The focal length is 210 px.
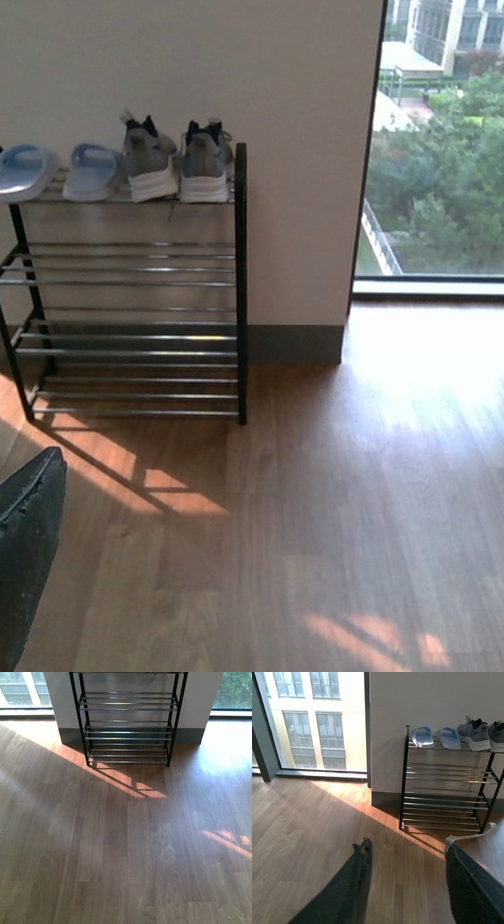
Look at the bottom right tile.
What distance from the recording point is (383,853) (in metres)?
1.018

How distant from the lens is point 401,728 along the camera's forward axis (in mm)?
1036

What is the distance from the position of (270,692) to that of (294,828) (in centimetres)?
95.4

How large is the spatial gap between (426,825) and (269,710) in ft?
4.422

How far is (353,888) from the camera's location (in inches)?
2.64

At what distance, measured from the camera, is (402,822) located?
1.198m

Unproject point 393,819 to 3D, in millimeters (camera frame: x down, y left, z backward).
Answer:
(129, -93, -1241)

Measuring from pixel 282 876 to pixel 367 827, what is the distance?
0.478m

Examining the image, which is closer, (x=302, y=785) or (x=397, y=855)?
(x=397, y=855)

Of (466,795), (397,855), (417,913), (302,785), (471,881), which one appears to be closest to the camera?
(471,881)

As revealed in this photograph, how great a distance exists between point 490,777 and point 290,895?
1099 millimetres

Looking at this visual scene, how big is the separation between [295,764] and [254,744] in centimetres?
32.0

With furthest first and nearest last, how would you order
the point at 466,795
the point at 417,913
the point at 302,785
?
the point at 302,785 > the point at 466,795 > the point at 417,913

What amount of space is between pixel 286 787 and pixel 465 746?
50.57 inches

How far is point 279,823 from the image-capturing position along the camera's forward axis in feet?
4.107

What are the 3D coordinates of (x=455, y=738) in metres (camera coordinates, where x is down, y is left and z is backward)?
(-0.271, -0.352, -0.936)

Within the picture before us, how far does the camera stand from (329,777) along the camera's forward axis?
167.7cm

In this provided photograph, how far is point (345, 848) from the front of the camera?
106.9cm

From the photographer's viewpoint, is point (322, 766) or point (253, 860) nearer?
point (253, 860)

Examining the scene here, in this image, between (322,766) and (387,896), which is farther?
(322,766)

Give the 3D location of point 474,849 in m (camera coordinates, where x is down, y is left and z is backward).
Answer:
(0.261, -0.492, -1.038)

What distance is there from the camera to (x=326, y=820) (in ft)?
4.128

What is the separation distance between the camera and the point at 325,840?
1.117 m
